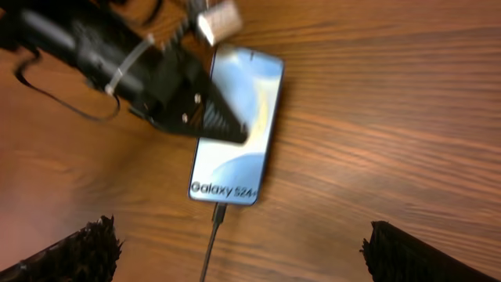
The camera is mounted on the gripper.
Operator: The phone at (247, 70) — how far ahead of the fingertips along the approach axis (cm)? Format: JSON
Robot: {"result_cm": 18.0}
